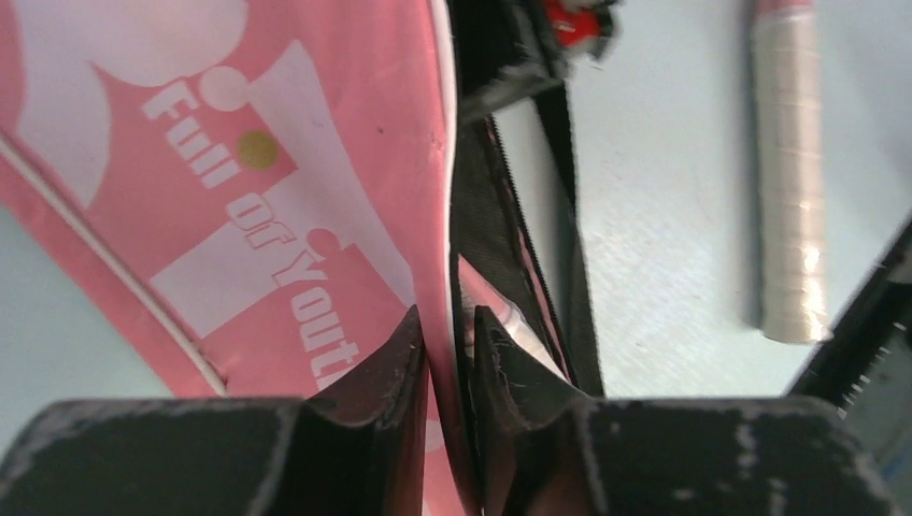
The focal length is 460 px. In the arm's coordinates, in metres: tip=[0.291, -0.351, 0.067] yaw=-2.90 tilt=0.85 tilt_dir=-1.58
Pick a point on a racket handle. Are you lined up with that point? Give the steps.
Racket handle: pixel (786, 69)
Going straight down, the gripper lands at: (420, 292)
Error right in the picture ≈ 0.175 m
Error up in the picture ≈ 0.104 m
Picture right, in the arm's axes = (cos(yaw), sin(yaw)) = (cos(-2.90), sin(-2.90)) = (-0.971, -0.239)
Picture up, in the arm's axes = (-sin(yaw), cos(yaw)) = (0.239, -0.971)
Move = error right · picture right + error up · picture up = 0.175 · (-0.971, -0.239) + 0.104 · (0.239, -0.971) = (-0.145, -0.143) m
Goal = tip + move = (0.291, -0.351) + (-0.145, -0.143) = (0.146, -0.494) m
Length of the move = √((-0.145)² + (-0.143)²) = 0.204 m
Lined up (within 0.02 m)? 0.204 ≥ 0.02, so no
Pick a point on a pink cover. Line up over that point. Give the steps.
Pink cover: pixel (229, 126)
Going straight down, the gripper lands at: (420, 292)
Error right in the picture ≈ -0.073 m
Error up in the picture ≈ 0.066 m
Picture right, in the arm's axes = (cos(yaw), sin(yaw)) = (cos(-2.90), sin(-2.90)) = (-0.971, -0.239)
Picture up, in the arm's axes = (-sin(yaw), cos(yaw)) = (0.239, -0.971)
Move = error right · picture right + error up · picture up = -0.073 · (-0.971, -0.239) + 0.066 · (0.239, -0.971) = (0.087, -0.047) m
Goal = tip + move = (0.291, -0.351) + (0.087, -0.047) = (0.378, -0.398) m
Length of the move = √(0.087² + (-0.047)²) = 0.099 m
Lined up before moving (within 0.02 m)? 0.099 ≥ 0.02, so no
